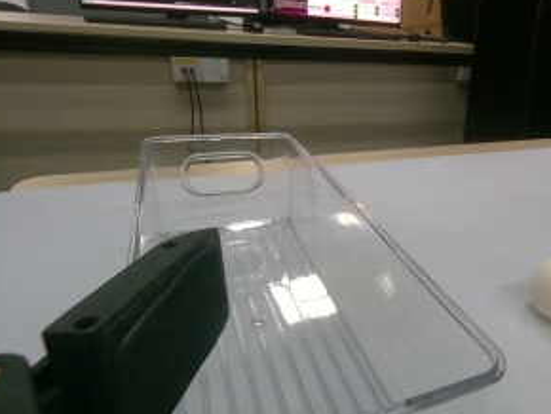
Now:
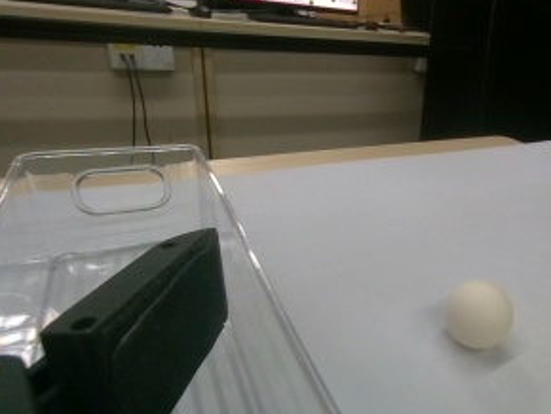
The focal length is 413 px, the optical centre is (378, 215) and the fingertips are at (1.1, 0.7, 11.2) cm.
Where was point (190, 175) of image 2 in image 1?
[282, 161]
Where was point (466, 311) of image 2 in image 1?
out of view
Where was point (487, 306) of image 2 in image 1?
out of view
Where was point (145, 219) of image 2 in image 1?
[237, 202]
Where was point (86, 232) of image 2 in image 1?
[190, 213]
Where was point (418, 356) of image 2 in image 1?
[506, 327]
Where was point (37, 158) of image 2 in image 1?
[156, 143]
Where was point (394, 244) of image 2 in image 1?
[466, 230]
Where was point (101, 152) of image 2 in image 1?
[209, 138]
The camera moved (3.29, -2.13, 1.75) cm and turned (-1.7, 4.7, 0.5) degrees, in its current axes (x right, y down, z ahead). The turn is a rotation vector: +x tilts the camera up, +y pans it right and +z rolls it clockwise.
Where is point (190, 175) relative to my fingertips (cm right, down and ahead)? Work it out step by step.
Match in image 1: (282, 161)
Lens distortion: small
With the camera's turn undone = (282, 161) rotated by (1.7, -4.7, -0.5) degrees = (244, 148)
Disparity in x = 244 - 190 = 54 px
Pixels from centre = 244 - 378 = -134 px
Depth = (focal length · move right - pixels from centre · move ahead) / disparity = (413 · 3.29 - (-134) · 1.75) / 54 = (1358.77 - (-234.5)) / 54 = 1593.27 / 54 = 29.5 cm
Right of the camera = (x - centre x) · depth / focal length = (190 - 378) · 29.5 / 413 = -13.4 cm
Down from the camera = (y - centre y) · depth / focal length = (175 - 215) · 29.5 / 413 = -2.9 cm
From the fingertips = (right, down, depth) - fingertips = (-13.4, -2.9, 29.5) - (1.1, 0.7, 11.2) = (-14.5, -3.6, 18.3) cm
Between the fingers? no
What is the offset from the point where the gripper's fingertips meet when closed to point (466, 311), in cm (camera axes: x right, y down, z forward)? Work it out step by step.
Match in image 1: out of view, so can't triangulate
Estimated depth ≈ 22.6 cm
Right of the camera = (x - centre x) · depth / focal length = (466 - 378) · 22.6 / 413 = 4.8 cm
Down from the camera = (y - centre y) · depth / focal length = (311 - 215) · 22.6 / 413 = 5.3 cm
From the fingertips = (right, down, depth) - fingertips = (4.8, 5.3, 22.6) - (1.1, 0.7, 11.2) = (3.7, 4.6, 11.4) cm
Between the fingers? no
